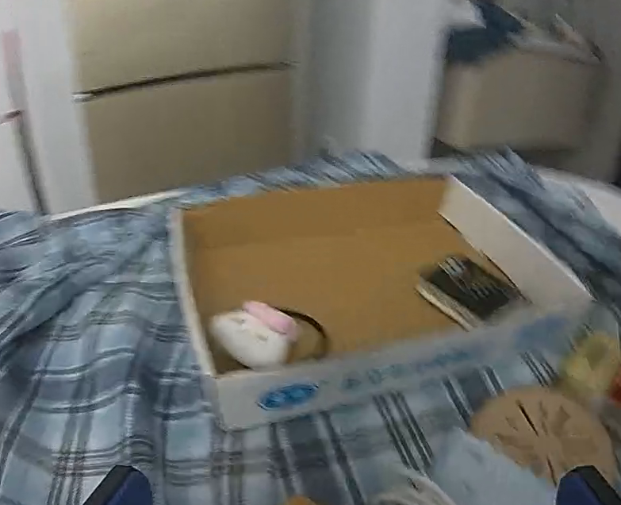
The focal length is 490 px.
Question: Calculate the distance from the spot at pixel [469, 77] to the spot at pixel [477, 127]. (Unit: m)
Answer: approximately 0.192 m

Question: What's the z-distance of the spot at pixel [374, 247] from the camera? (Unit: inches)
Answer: approximately 15.2 in

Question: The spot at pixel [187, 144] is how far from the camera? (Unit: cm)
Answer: approximately 115.4 cm

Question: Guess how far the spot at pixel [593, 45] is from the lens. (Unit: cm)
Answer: approximately 162.5 cm

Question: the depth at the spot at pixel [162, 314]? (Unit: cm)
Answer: approximately 31.9 cm

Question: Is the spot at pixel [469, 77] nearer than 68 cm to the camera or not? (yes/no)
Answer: no

